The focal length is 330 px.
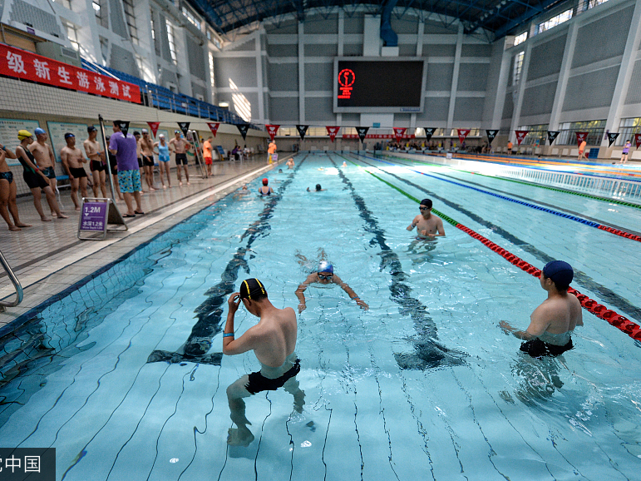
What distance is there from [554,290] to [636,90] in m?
23.4

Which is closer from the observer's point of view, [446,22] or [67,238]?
[67,238]

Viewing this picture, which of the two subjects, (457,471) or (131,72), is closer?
(457,471)

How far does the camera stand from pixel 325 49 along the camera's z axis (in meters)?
31.2

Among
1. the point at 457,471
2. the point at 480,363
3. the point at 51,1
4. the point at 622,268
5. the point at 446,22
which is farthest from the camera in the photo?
the point at 446,22

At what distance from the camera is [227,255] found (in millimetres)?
4495

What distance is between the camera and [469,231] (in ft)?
18.6

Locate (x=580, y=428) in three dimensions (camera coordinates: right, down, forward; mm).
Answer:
(1449, 1054, 1914)

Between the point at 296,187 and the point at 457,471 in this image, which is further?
the point at 296,187

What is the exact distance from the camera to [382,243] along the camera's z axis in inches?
201

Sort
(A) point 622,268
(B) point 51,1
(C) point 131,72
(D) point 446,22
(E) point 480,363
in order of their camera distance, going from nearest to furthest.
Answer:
(E) point 480,363, (A) point 622,268, (B) point 51,1, (C) point 131,72, (D) point 446,22

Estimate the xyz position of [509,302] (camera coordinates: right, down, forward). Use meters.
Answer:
(1.86, 0.62, 3.36)

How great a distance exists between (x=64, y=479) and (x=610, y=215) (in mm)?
8752

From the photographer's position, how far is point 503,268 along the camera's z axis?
4203mm

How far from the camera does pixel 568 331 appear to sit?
222cm

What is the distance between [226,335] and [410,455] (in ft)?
3.80

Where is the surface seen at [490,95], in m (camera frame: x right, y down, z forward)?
(15.66, -13.48, 31.31)

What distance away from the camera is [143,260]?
13.1 feet

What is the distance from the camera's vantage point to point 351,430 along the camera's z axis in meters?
1.89

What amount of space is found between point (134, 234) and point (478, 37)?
36533 mm

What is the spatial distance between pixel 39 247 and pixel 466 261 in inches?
215

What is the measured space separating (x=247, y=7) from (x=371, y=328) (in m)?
31.6

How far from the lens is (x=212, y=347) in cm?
255
